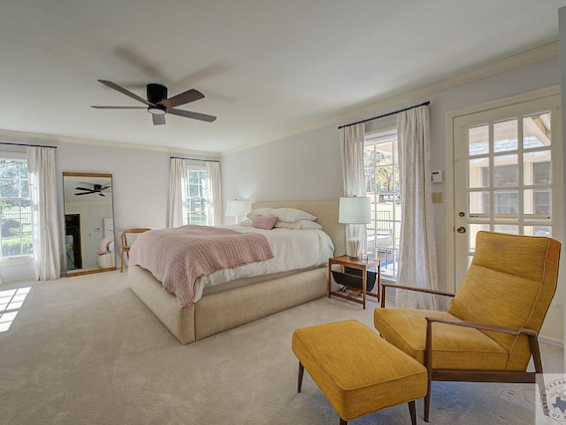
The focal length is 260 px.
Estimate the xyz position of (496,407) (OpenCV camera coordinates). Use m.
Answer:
(1.32, 1.21, 1.68)

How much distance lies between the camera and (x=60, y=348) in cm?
229

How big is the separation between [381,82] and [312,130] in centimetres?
160

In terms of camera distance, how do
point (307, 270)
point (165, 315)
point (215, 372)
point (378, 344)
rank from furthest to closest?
point (307, 270)
point (165, 315)
point (215, 372)
point (378, 344)

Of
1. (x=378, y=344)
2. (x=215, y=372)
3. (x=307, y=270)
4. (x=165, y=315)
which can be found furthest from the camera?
(x=307, y=270)

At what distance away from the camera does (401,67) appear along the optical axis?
8.61ft

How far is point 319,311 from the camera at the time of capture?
10.3 feet

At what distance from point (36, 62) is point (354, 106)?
3.46m

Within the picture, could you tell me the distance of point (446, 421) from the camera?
5.16 ft

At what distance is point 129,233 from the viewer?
17.4 ft

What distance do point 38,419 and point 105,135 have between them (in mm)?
4527

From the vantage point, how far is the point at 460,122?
113 inches

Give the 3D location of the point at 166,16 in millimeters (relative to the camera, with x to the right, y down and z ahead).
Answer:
(-800, -1340, 1786)

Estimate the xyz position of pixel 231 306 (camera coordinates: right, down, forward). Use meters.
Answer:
(-0.52, 0.94, 2.63)

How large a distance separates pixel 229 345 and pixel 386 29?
290 cm

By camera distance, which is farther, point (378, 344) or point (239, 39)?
point (239, 39)

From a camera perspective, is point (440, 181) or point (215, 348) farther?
point (440, 181)

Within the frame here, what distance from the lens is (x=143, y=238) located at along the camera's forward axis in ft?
11.7

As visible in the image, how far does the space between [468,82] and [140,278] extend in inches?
173

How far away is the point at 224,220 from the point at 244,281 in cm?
402

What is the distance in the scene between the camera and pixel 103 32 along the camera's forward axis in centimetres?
192

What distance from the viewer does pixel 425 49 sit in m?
2.33

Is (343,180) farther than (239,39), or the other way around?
(343,180)
